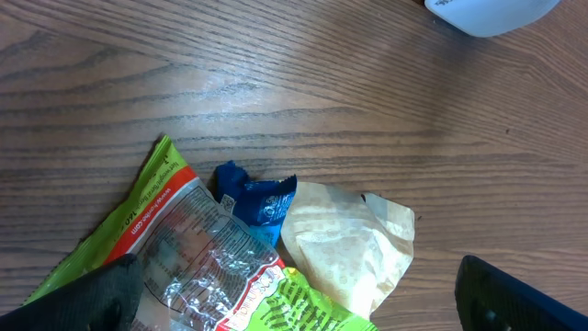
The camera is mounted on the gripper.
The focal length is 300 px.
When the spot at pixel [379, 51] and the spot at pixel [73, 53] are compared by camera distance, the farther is the spot at pixel [379, 51].
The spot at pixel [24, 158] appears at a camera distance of 16 centimeters.
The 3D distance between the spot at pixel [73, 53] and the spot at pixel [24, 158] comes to 6 centimeters.
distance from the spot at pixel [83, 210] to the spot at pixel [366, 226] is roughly 19 centimeters
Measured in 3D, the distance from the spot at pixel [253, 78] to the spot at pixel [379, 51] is 11 centimeters.
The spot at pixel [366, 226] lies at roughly 22 centimeters from the camera.
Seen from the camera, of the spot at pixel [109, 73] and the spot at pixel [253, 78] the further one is the spot at pixel [253, 78].
